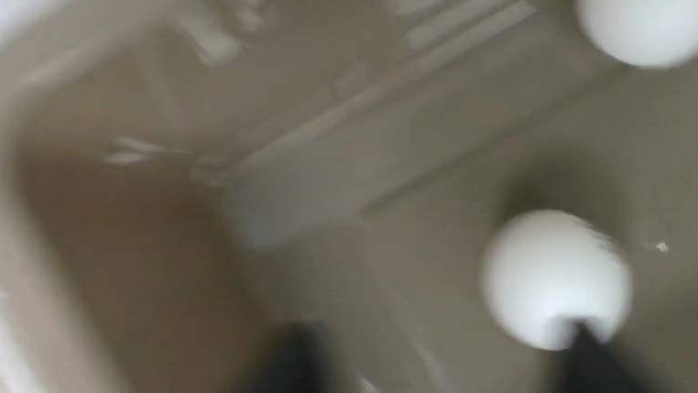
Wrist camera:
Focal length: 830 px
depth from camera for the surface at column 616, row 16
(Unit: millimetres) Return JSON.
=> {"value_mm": 242}
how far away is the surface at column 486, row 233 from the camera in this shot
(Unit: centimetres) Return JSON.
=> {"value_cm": 26.0}
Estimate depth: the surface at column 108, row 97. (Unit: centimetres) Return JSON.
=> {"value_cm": 19.0}
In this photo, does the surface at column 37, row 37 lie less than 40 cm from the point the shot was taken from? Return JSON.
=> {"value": true}
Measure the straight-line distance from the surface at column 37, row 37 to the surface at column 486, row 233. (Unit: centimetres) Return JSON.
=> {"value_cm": 14.6}
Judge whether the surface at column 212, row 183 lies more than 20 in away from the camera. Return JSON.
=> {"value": false}
